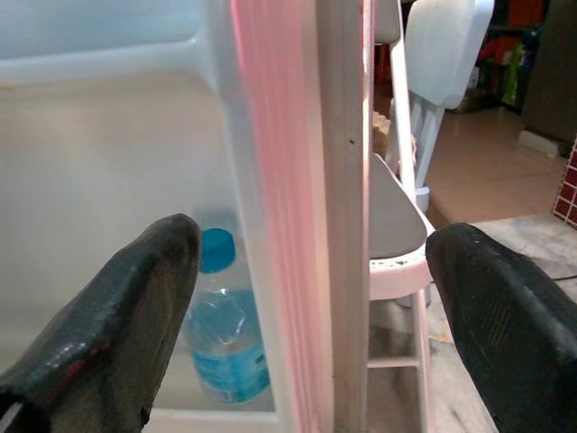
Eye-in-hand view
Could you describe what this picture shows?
The picture shows two dark gripper fingers on either side of a pale upright edge with a pinkish strip, with a blue-capped bottle on the left and chairs on a tiled floor to the right.
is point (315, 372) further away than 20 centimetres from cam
yes
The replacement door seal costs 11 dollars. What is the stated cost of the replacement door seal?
11 dollars
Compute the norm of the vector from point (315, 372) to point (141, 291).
My estimate is 21.1 centimetres.
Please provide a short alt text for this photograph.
Two dark gripper fingers face the edge of an open door beside a plastic bottle.
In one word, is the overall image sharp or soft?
Soft
